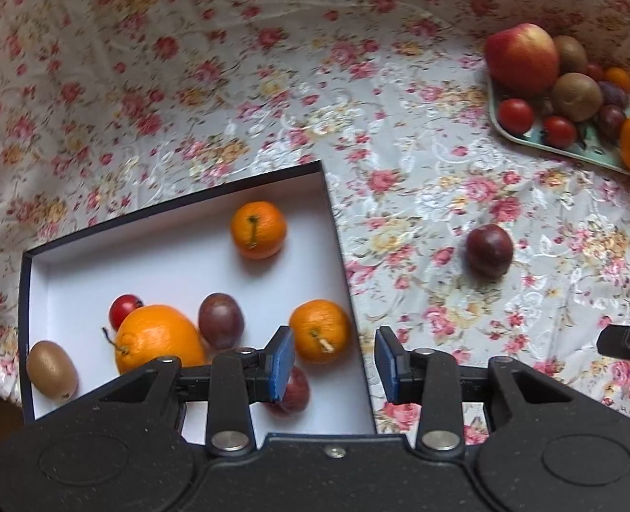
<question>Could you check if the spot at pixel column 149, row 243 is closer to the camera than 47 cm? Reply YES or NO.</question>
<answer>YES</answer>
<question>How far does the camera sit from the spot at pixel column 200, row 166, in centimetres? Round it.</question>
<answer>32 cm.</answer>
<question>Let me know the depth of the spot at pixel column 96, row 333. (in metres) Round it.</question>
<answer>The spot at pixel column 96, row 333 sits about 0.28 m away.</answer>
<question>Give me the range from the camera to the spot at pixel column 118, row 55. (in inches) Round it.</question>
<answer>About 11 in.</answer>
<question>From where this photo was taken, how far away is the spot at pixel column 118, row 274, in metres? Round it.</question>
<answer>It's about 0.29 m away.</answer>
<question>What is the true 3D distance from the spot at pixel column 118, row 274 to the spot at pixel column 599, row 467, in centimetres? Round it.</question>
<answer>34 cm or so.</answer>
